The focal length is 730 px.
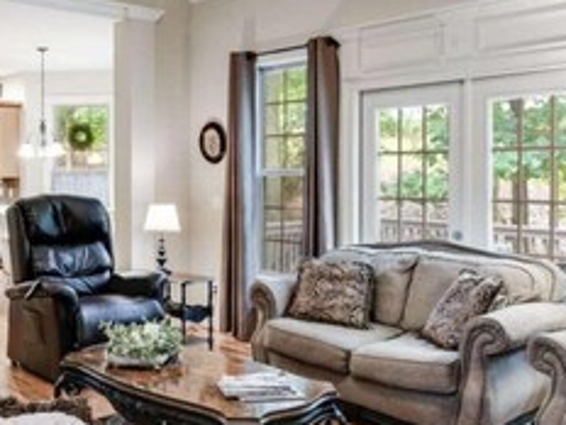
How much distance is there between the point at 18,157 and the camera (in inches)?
358

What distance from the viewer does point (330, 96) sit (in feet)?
17.5

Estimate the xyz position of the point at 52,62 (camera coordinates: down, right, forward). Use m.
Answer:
(-1.79, -2.75, 8.22)

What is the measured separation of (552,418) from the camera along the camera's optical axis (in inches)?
129

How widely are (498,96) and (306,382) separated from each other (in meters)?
2.45

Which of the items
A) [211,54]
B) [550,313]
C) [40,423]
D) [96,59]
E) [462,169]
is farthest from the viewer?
[96,59]

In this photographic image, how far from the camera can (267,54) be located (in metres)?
5.77

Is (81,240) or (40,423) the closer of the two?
(40,423)

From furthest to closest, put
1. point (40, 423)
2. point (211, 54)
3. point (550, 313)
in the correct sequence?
1. point (211, 54)
2. point (550, 313)
3. point (40, 423)

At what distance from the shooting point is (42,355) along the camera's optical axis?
15.0 ft

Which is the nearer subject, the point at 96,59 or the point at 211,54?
the point at 211,54

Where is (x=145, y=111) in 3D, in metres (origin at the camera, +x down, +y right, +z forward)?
(-0.86, -1.18, 6.01)

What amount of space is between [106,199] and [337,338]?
5716 millimetres

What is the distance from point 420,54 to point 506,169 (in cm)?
92

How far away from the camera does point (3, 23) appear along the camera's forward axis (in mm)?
5937

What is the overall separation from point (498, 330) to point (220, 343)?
8.67ft

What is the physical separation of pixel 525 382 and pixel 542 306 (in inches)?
15.5

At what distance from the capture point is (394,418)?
13.1ft

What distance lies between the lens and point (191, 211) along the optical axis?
6364 mm

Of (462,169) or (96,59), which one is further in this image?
(96,59)

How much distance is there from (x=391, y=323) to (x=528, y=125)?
4.76ft

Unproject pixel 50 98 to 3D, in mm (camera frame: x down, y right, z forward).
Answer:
(-1453, -2994, 8859)

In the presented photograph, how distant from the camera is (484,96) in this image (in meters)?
4.81
